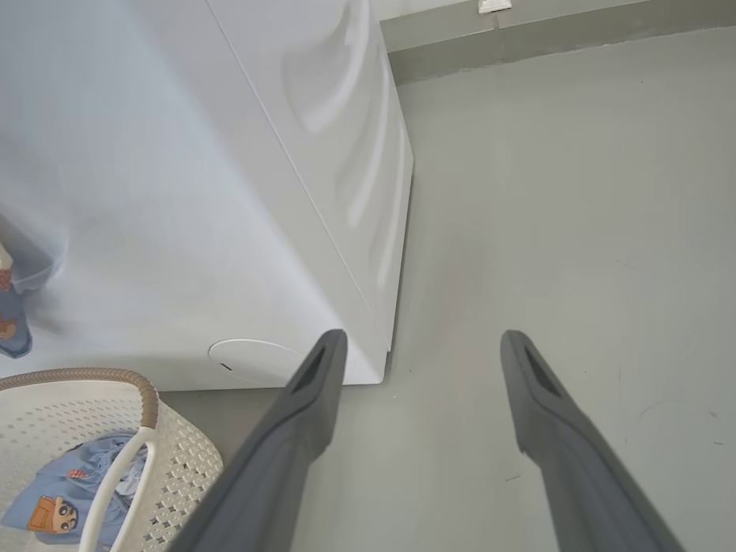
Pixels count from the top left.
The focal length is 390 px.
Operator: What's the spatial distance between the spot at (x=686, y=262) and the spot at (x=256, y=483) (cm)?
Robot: approx 49.2 cm
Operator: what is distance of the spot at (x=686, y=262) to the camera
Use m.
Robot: The depth is 0.389 m.
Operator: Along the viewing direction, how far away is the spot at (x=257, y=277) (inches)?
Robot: Maybe 10.8 in.
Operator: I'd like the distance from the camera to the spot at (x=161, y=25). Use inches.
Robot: About 6.5 in from the camera.
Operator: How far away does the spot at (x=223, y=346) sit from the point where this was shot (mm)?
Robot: Roughly 373 mm.
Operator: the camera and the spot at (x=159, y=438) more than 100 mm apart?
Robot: Yep
